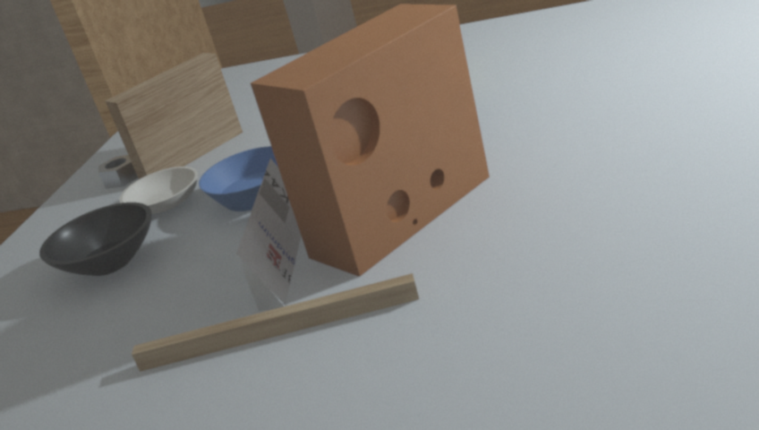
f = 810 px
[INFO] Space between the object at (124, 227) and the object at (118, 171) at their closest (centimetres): 12.5
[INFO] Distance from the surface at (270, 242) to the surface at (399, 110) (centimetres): 14.5
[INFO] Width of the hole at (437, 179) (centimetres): 1.7
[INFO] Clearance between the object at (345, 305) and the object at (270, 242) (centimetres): 2.5
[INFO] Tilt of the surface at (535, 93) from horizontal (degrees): 0
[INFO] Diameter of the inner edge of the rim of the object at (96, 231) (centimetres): 9.2
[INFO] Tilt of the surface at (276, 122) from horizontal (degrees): 90
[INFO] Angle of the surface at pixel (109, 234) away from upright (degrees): 46
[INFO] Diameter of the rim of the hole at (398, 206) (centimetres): 2.6
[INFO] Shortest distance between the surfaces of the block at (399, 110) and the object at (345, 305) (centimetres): 3.8
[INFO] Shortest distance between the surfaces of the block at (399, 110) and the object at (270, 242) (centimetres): 1.1
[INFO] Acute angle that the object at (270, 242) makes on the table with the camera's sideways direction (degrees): 88
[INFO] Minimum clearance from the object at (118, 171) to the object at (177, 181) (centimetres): 5.5
